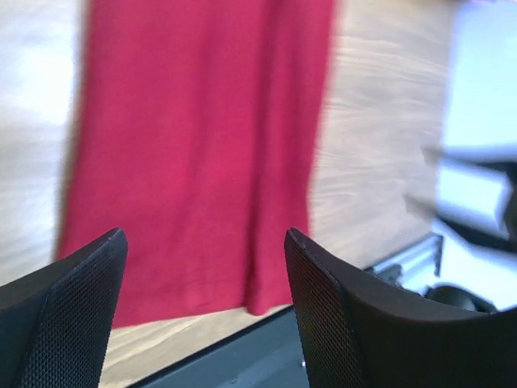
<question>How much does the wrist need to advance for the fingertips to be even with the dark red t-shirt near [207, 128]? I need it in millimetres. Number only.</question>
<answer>148</answer>
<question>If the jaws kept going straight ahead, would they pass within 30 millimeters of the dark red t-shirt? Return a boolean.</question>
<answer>False</answer>
